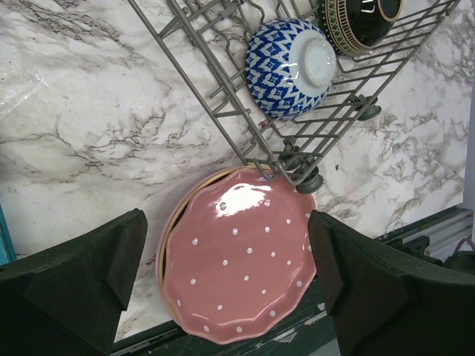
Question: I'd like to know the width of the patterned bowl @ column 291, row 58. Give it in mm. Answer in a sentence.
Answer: Side to side, the width of the patterned bowl @ column 291, row 58 is about 97 millimetres.

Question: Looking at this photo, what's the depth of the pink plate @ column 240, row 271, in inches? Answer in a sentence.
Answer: From the lens, the pink plate @ column 240, row 271 is about 12.9 inches away.

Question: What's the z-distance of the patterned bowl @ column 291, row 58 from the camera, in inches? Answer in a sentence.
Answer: Looking through the camera, the patterned bowl @ column 291, row 58 is about 11.7 inches away.

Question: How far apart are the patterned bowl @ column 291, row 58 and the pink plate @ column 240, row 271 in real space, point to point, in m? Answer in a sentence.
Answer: The Euclidean distance from the patterned bowl @ column 291, row 58 to the pink plate @ column 240, row 271 measures 0.235 metres.

